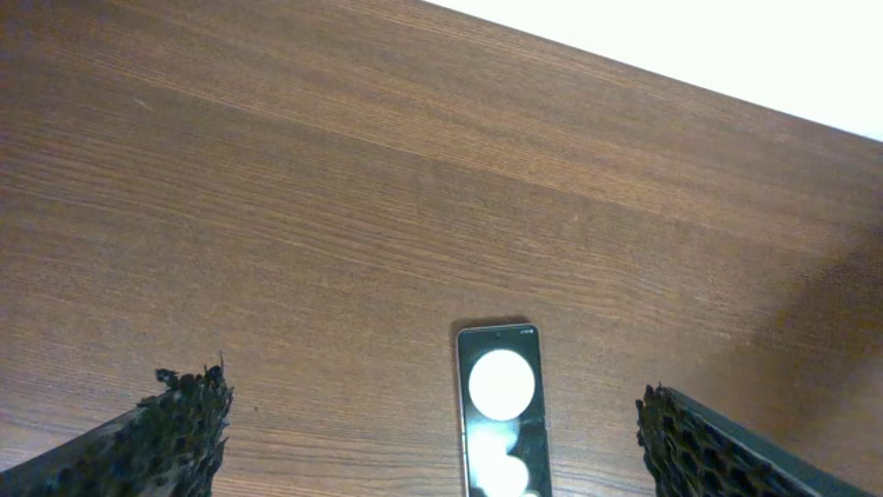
What is the lateral distance, with direction, from the gripper tips to the phone at (498,349)?
0.047 meters right.
Is the phone at (498,349) still farther away than 0.3 meters along the line the tool tip is pointing? Answer yes or no.
No.
